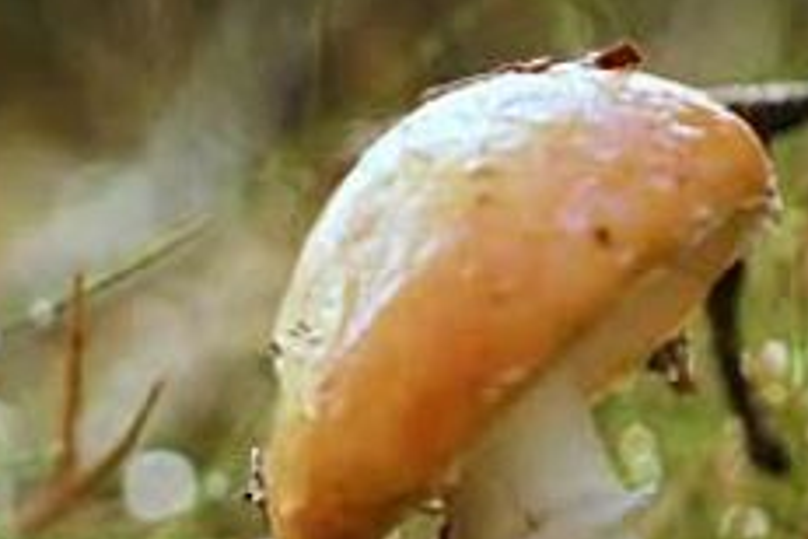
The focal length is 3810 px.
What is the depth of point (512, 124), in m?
0.393
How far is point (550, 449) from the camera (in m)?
0.410
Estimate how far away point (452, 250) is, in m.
0.384
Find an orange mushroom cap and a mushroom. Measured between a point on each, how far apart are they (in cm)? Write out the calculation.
Orange mushroom cap: pixel (487, 281), depth ≈ 38.3 cm
Mushroom: pixel (515, 449), depth ≈ 41.1 cm
Gap across the image ≈ 1.7 cm
Depth gap = 41.1 − 38.3 = 2.8 cm
Total distance = √(gap across the image² + depth gap²) = √(1.7² + 2.8²) = 3.3 cm
